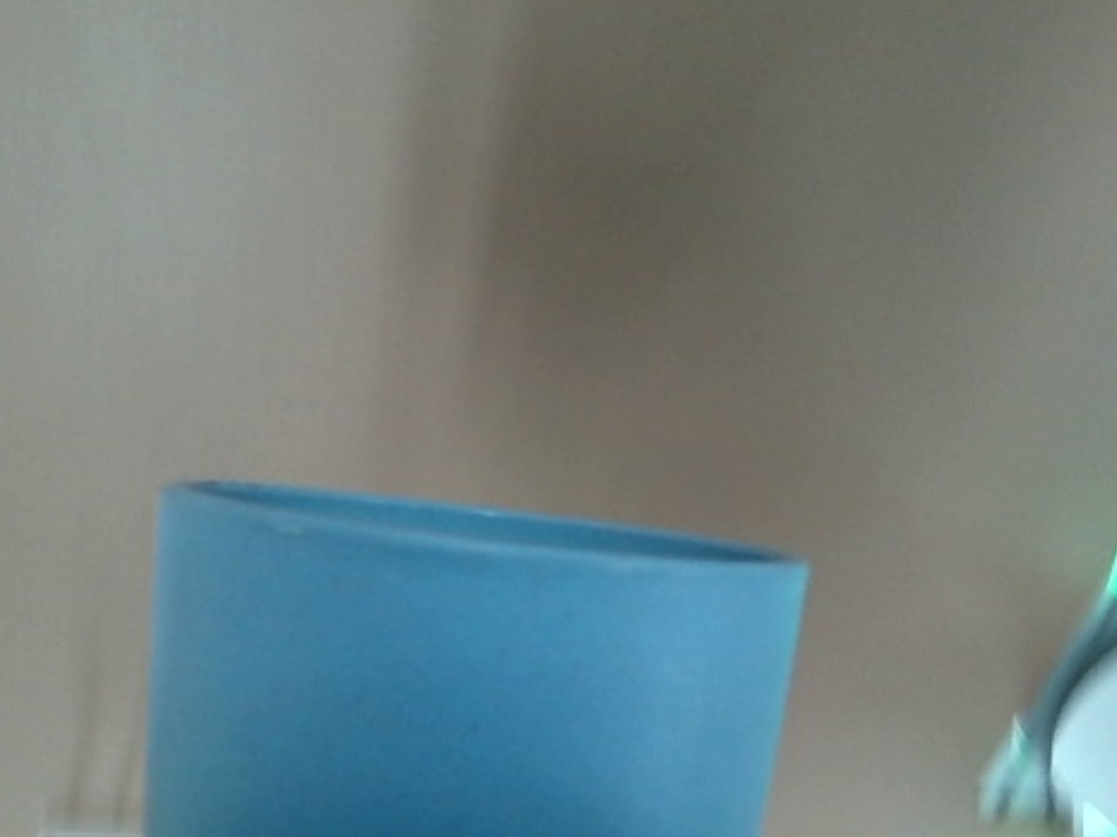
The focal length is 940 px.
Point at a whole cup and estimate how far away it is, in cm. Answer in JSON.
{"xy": [464, 744], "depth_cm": 8.4}
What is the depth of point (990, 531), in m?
0.490
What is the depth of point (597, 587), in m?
0.083
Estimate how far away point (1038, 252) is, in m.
0.423
